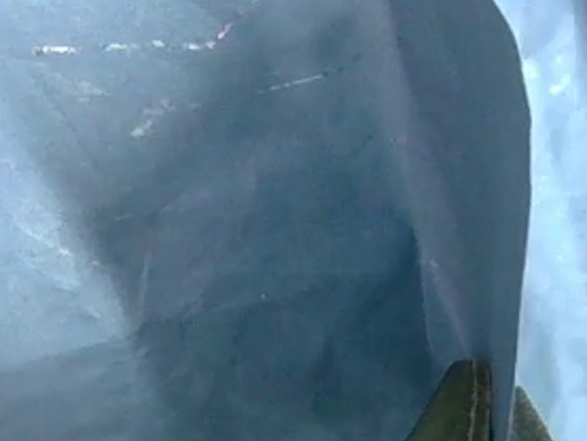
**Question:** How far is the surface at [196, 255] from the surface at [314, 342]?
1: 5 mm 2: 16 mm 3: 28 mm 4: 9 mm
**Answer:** 3

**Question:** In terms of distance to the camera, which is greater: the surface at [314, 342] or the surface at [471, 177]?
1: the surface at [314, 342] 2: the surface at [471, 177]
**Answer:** 1

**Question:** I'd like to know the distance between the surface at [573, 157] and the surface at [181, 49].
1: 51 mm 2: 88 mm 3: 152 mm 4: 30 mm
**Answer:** 2

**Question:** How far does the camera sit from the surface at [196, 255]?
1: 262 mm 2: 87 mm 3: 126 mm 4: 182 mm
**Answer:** 4

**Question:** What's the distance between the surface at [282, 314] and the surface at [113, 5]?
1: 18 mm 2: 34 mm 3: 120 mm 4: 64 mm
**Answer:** 4

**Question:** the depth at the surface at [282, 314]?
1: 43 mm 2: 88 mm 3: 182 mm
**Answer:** 3

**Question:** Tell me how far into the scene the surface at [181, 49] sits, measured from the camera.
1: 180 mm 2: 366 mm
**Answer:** 1

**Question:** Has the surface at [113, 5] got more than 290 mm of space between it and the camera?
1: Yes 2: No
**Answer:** 2

